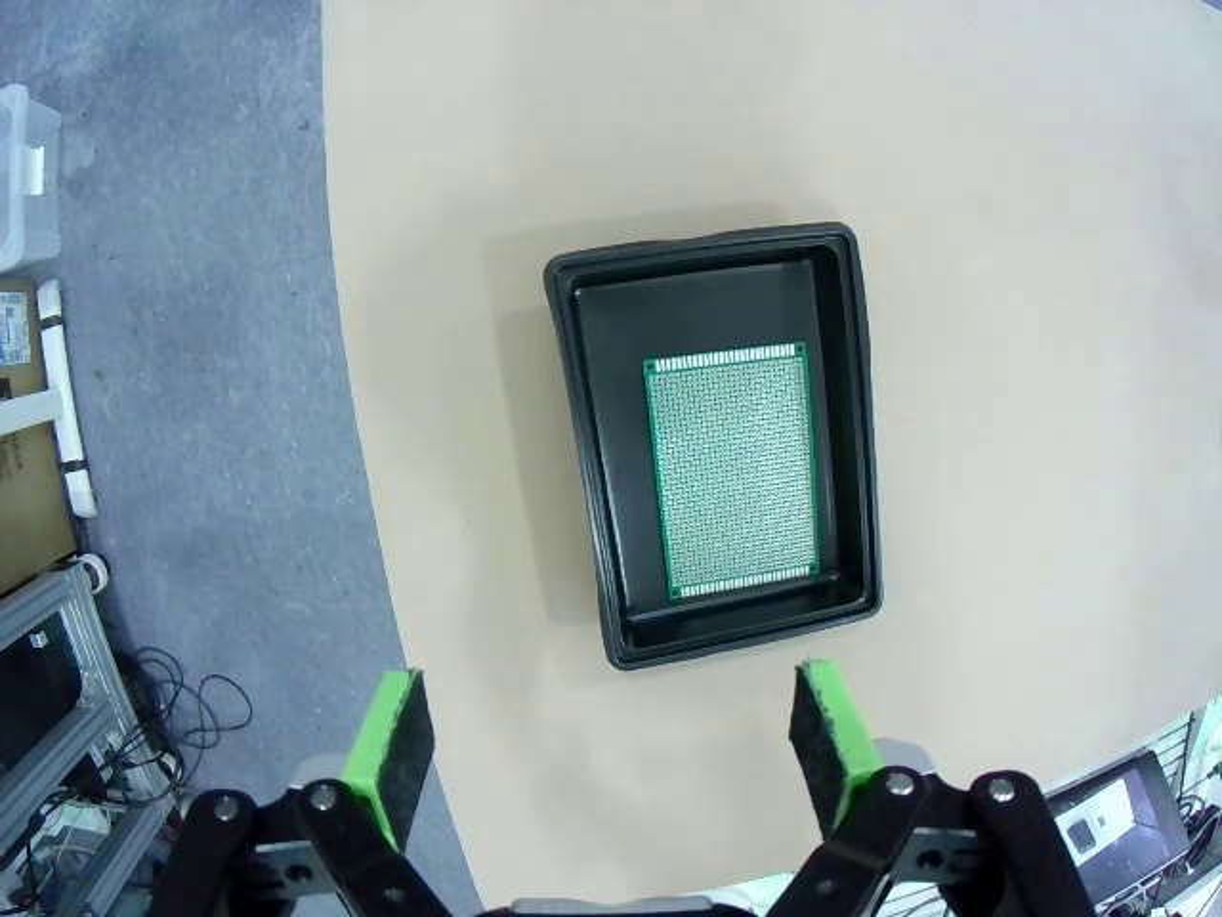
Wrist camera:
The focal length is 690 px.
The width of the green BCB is 0.077 metres.
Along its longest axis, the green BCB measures 0.117 metres.
